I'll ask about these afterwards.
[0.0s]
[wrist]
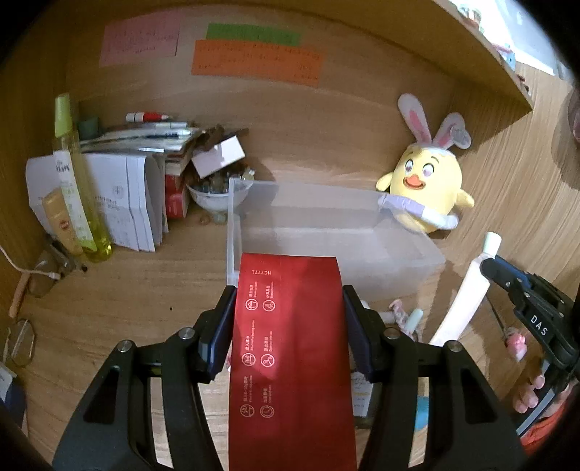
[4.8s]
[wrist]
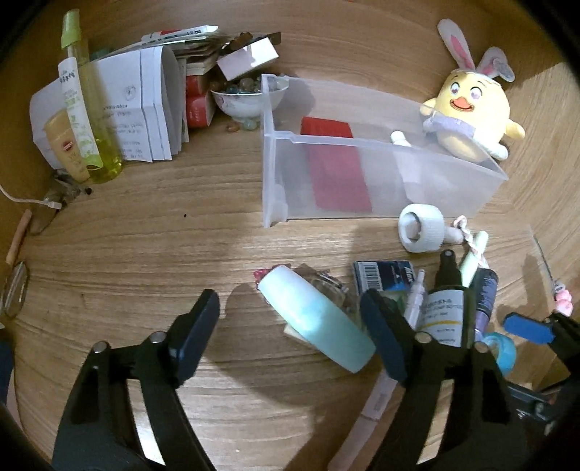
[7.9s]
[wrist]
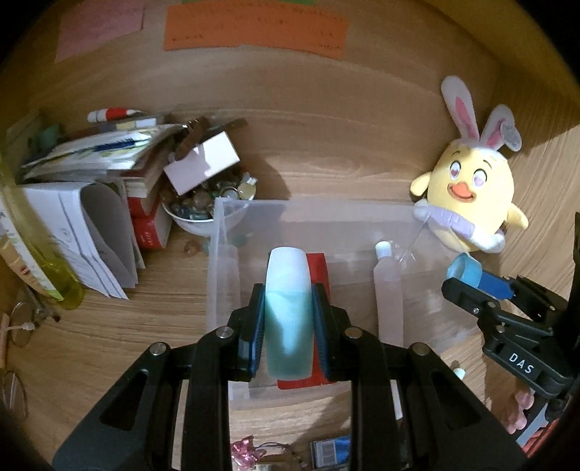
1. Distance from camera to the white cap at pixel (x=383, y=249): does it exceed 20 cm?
yep
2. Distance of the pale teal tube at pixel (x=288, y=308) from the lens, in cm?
10.5 cm
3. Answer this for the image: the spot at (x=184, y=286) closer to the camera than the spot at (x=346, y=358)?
nope
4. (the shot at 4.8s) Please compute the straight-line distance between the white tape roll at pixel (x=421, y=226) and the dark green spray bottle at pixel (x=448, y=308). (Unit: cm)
6.9 cm
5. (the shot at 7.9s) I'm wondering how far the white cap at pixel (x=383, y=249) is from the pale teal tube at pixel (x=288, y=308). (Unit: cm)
19.0 cm
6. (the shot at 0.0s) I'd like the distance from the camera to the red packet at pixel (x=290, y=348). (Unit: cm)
8.9 cm
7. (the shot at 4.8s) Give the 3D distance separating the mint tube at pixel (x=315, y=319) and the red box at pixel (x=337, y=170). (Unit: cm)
9.0 cm
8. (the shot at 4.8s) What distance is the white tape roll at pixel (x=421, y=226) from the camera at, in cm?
14.7 cm
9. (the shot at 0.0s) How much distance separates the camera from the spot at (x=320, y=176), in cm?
43.4 cm
